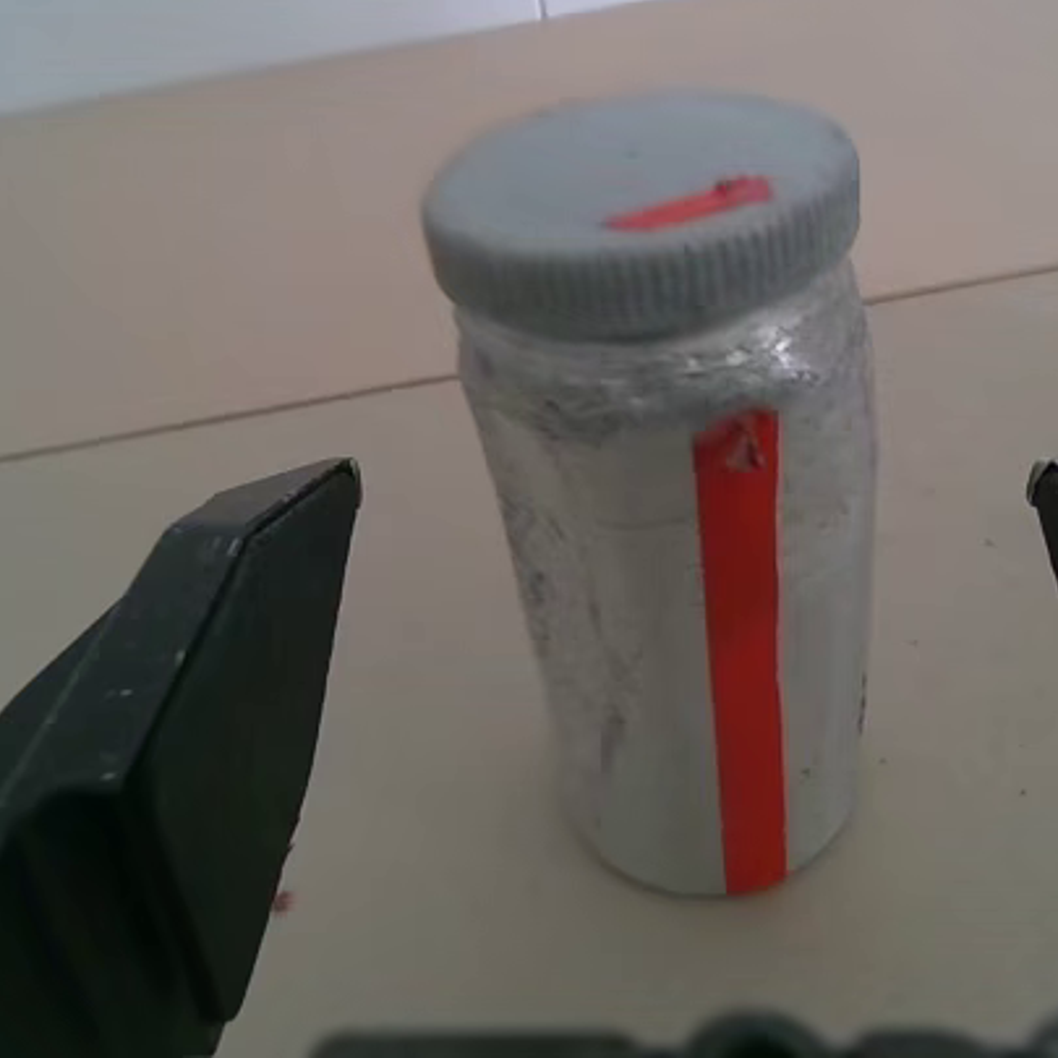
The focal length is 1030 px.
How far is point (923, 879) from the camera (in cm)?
15.9
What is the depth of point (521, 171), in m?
0.12
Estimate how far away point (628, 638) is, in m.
0.13
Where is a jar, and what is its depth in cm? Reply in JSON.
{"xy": [654, 664], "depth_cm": 13.6}
